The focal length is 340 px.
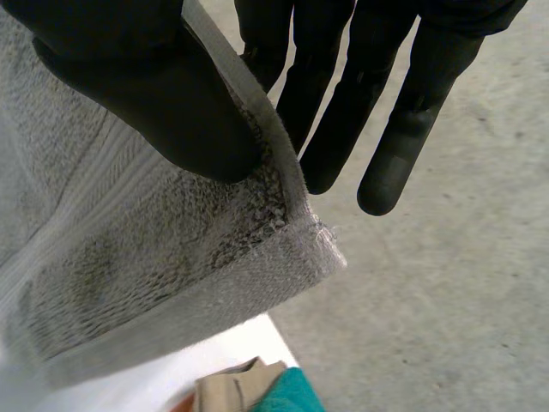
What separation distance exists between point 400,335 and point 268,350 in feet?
0.844

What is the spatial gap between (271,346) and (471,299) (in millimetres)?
385

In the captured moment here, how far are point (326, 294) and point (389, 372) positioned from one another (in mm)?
190

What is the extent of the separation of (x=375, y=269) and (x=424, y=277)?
0.089 meters

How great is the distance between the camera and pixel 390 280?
2.140 ft

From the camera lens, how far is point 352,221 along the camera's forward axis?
2.219ft

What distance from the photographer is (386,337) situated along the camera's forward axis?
66.1 cm

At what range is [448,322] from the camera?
61.5cm

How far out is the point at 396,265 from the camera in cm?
64.6

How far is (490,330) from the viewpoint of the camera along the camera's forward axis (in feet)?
1.932

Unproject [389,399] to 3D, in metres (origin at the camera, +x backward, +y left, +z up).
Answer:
(-0.663, -0.233, -0.389)

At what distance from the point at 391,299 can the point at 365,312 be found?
59 millimetres

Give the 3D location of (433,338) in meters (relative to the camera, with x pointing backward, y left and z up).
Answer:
(-0.627, -0.303, -0.253)

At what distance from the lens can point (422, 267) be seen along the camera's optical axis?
2.061ft

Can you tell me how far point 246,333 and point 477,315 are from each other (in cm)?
41.9

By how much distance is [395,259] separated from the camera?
25.48 inches

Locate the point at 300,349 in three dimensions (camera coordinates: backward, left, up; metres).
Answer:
(-0.739, -0.064, -0.321)

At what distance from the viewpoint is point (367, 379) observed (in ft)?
2.230
